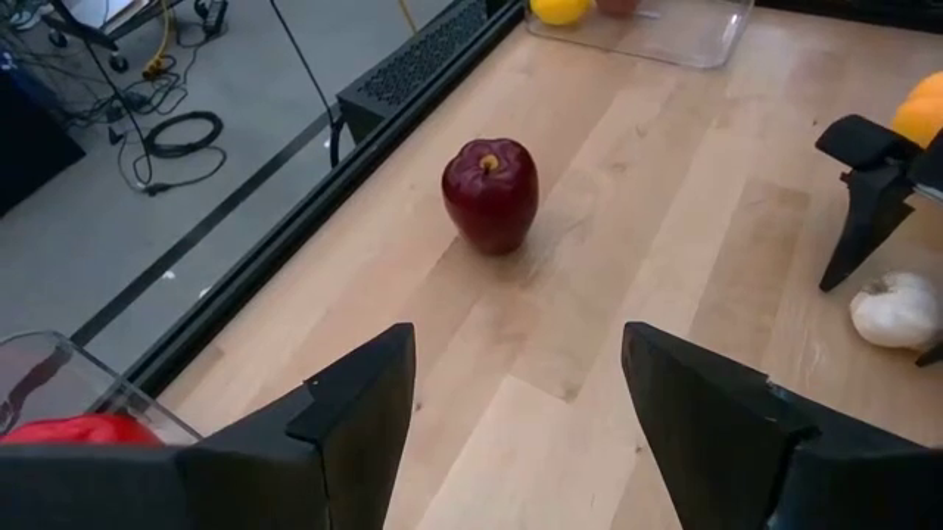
After swapping the red apple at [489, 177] with the red pepper at [90, 427], is the red pepper at [90, 427] on the right or left side of the red apple, as seen by the camera?
A) right B) left
A
Would nudging the camera rightward bring the red pepper at [90, 427] closer to the middle of the view?
A) no B) yes
A
